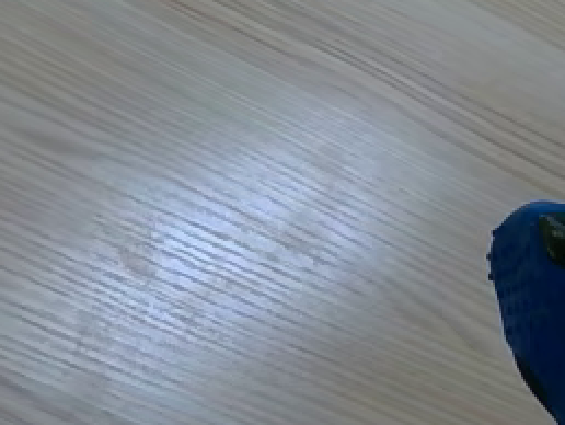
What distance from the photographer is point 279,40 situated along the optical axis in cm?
36.3

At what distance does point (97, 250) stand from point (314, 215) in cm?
8.7

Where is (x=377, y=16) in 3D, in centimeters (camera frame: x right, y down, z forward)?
(4.3, -8.9, 39.1)

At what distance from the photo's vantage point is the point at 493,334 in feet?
1.127

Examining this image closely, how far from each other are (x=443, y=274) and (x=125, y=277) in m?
0.129

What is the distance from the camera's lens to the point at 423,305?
0.336 m

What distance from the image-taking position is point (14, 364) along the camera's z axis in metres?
0.268

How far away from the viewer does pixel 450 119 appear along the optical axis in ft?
1.252

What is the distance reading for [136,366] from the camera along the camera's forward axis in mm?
283

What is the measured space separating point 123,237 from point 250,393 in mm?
70

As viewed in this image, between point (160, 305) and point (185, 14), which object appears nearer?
point (160, 305)

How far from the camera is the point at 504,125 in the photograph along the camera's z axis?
39.2cm

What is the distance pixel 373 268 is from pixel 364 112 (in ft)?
0.231

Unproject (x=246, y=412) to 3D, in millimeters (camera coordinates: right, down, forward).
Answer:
(-12, 68, 291)

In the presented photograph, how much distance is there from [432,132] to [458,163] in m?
0.017

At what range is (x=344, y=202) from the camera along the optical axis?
13.47 inches

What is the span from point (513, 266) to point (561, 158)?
304mm

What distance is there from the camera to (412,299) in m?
0.336

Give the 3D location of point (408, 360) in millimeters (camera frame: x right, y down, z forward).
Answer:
(47, 55, 324)
